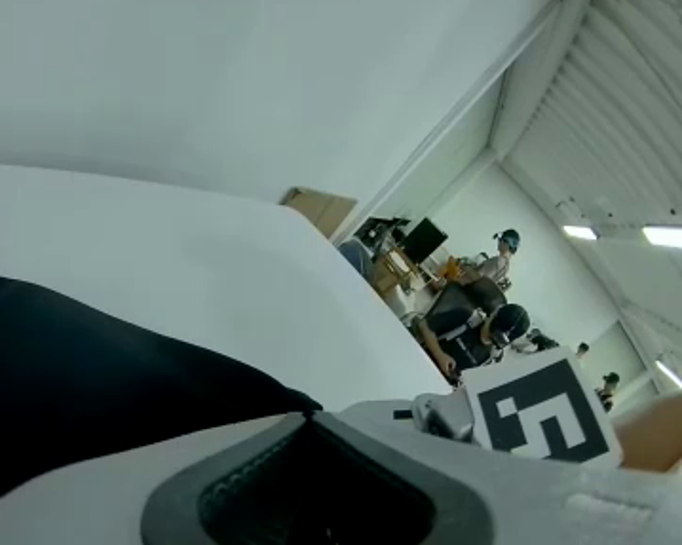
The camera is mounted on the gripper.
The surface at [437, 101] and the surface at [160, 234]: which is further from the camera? The surface at [437, 101]
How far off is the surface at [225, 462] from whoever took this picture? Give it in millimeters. 72 millimeters
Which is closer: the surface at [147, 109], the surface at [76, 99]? The surface at [76, 99]
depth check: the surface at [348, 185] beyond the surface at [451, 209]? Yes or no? No
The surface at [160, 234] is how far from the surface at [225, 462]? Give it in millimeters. 312 millimeters
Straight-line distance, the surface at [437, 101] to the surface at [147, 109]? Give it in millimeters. 1178 millimeters
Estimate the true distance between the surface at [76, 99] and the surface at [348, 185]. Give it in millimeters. 1006 millimeters
